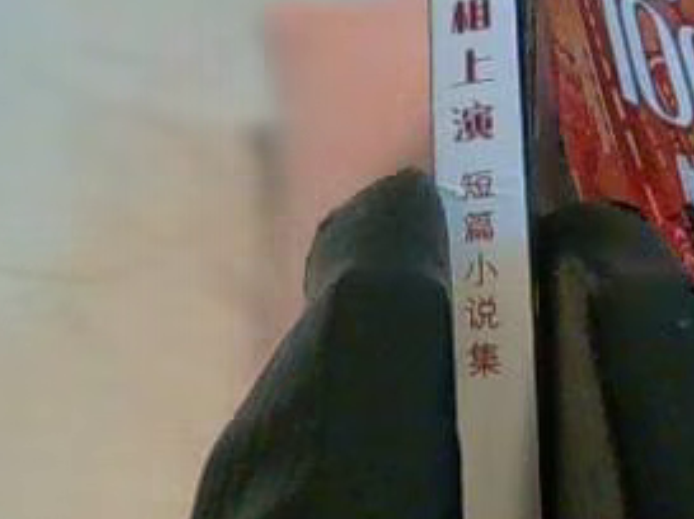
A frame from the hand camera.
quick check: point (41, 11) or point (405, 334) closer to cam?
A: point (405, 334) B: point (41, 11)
A
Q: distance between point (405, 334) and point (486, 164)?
25 mm.
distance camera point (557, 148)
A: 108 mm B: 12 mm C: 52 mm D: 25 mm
A
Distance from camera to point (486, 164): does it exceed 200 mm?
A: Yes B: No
B
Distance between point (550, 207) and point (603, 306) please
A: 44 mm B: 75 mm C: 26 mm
C
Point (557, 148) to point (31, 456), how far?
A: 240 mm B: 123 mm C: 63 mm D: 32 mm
A
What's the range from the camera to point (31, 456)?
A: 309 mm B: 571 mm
A
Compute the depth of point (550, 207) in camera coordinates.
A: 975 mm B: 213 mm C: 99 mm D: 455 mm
C
